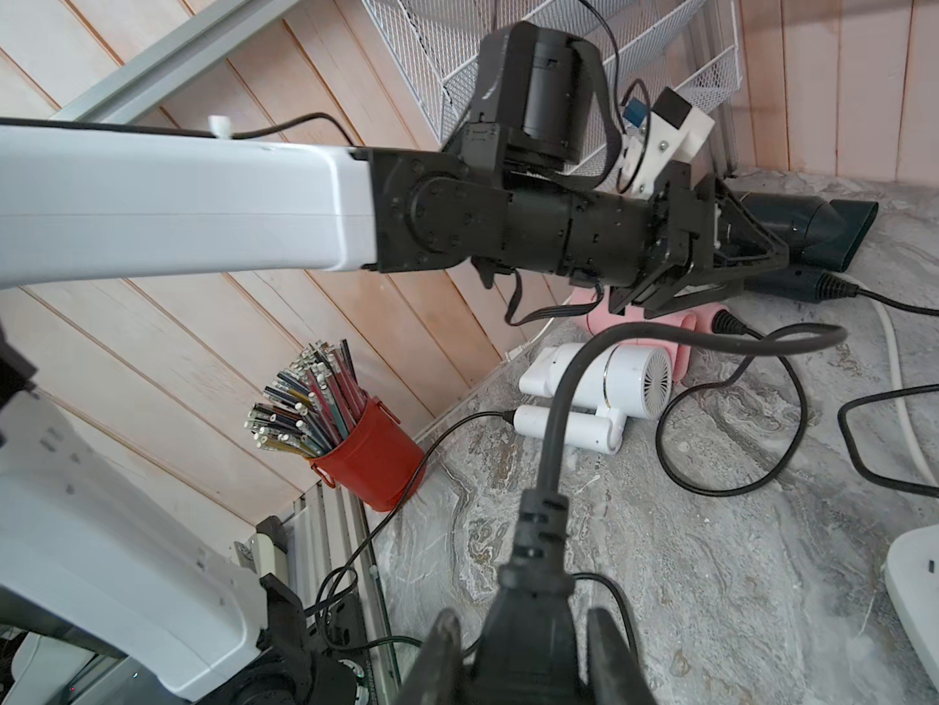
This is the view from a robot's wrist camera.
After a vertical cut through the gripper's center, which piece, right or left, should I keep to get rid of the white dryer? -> left
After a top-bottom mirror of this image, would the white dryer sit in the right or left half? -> right
